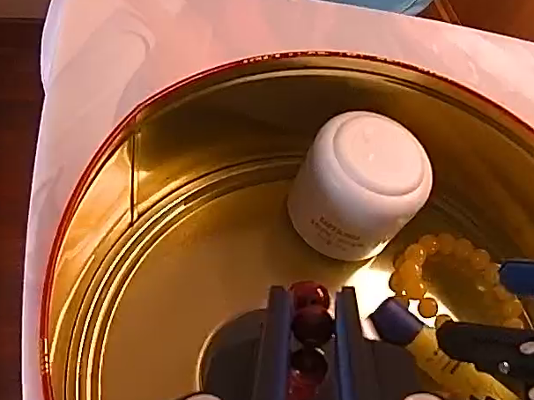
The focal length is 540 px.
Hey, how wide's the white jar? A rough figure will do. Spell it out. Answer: Seven centimetres.
